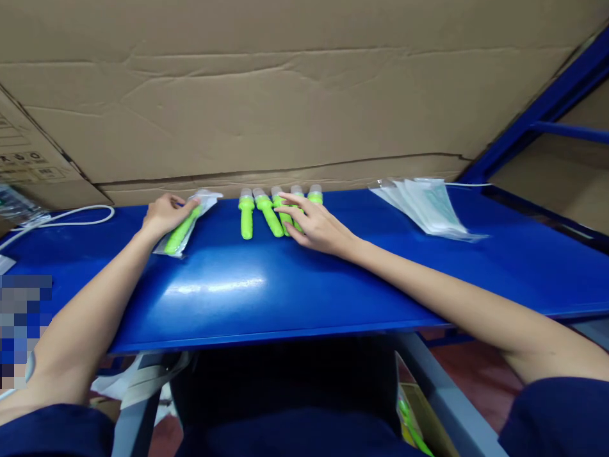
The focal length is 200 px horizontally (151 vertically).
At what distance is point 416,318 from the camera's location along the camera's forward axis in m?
0.304

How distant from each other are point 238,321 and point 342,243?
0.661 feet

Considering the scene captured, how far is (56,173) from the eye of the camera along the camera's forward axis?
11.95 inches

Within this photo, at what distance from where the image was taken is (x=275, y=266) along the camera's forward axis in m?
0.333

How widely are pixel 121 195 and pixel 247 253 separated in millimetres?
386

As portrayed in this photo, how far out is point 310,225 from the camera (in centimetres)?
29.9

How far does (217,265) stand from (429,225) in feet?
1.303

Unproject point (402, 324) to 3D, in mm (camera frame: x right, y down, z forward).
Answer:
(117, 159, 292)

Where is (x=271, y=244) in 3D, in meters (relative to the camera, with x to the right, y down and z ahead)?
(-0.061, 0.040, 0.372)

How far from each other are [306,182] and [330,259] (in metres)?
0.267

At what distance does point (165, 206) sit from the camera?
0.308 metres

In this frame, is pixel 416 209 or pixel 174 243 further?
pixel 416 209

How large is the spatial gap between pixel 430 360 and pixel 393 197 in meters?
0.420

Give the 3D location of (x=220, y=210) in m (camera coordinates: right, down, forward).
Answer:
(-0.182, -0.052, 0.414)

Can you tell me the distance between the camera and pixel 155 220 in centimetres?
28.3

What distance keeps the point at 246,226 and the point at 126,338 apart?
27.8 centimetres

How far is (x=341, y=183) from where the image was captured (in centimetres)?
54.8

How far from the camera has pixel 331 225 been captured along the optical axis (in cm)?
30.9

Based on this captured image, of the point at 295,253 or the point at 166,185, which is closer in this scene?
the point at 295,253

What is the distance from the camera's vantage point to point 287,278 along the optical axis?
0.318m

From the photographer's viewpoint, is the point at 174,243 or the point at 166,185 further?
the point at 166,185
